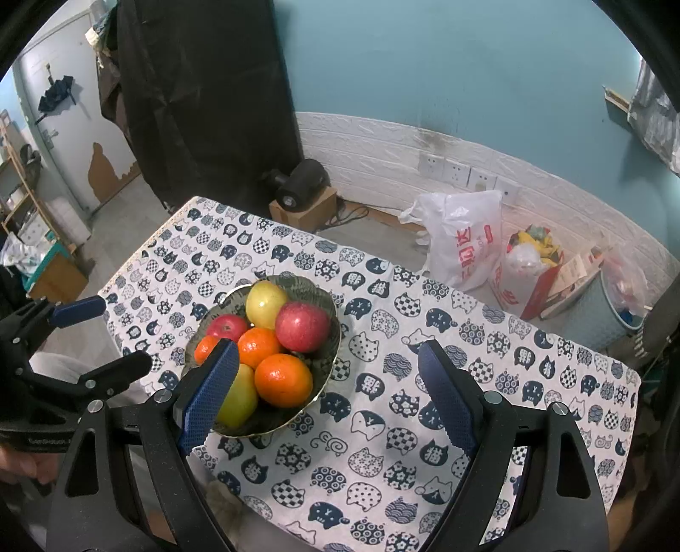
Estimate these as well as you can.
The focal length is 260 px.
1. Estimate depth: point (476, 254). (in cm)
68 cm.
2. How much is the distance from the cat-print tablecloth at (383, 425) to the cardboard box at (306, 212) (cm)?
Roughly 81 cm in a straight line.
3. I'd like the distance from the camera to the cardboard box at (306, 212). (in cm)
Estimated at 96 cm.
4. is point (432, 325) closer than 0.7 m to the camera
yes
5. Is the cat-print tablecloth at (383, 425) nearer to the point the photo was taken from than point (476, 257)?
yes
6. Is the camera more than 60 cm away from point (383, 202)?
yes
